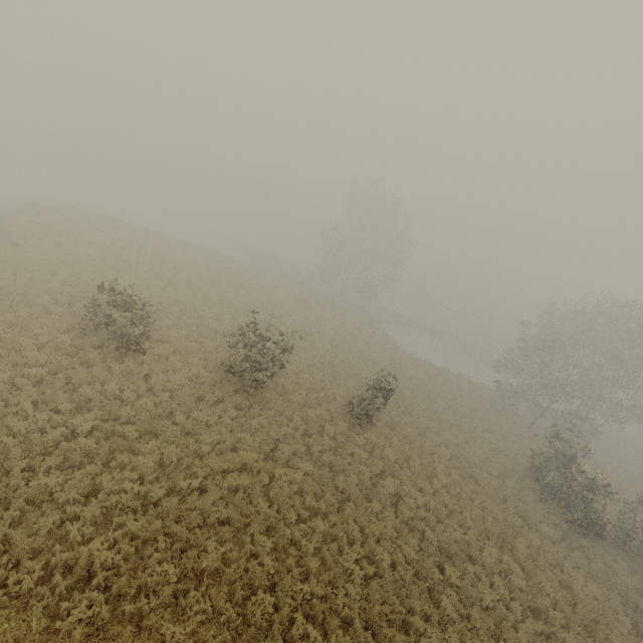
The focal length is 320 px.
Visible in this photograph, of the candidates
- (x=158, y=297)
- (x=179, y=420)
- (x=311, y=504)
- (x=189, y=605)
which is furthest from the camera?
(x=158, y=297)

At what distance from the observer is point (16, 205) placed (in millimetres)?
26156

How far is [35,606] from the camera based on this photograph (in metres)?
5.98

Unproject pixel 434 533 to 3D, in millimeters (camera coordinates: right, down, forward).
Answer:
(4373, 8220, 12438)

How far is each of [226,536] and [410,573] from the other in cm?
620

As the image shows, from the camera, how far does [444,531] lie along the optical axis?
13.1 metres

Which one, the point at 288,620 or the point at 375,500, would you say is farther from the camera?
the point at 375,500

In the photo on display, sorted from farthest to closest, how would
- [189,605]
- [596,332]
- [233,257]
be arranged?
[233,257] > [596,332] > [189,605]

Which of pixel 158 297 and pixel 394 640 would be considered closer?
pixel 394 640

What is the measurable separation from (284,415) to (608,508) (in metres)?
24.2

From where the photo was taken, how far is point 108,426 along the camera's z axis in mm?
10430

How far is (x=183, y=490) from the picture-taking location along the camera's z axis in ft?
31.7

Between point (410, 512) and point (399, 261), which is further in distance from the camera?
point (399, 261)

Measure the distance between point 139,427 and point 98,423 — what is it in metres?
1.19

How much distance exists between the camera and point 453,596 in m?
10.3

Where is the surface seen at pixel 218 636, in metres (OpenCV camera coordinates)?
(-2.27, 6.96, 7.10)

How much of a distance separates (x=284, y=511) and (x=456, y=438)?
48.9ft

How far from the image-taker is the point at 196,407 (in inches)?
512
